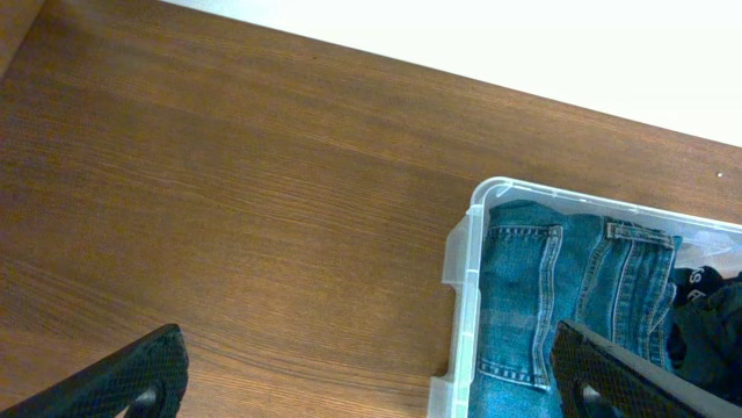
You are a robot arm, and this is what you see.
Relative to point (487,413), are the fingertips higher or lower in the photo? Higher
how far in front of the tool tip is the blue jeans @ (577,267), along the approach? 8.4 in
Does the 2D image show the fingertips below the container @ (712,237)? Yes
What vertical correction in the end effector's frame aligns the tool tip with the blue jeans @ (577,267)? 4.9 in down
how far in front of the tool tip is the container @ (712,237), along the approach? 9.5 in
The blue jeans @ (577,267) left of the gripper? No
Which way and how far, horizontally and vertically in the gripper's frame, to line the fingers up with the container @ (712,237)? 12.9 in right; 4.3 in down
